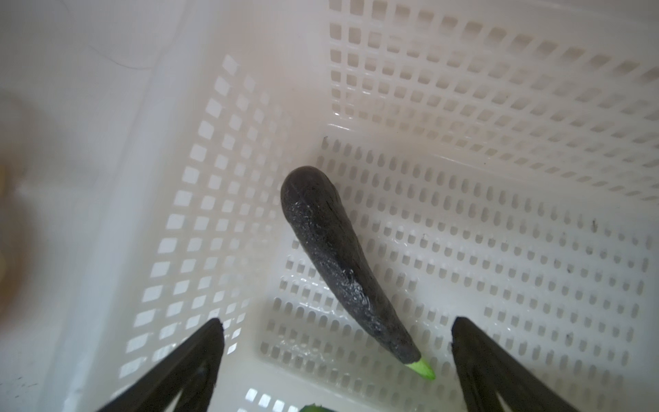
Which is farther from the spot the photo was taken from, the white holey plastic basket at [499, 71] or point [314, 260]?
point [314, 260]

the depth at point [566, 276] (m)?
about 0.171m

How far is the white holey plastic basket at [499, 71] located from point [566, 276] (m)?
about 0.154m

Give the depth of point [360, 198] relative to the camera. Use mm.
about 186mm

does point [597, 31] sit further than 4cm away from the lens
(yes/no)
yes

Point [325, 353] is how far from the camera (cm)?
about 18.0cm

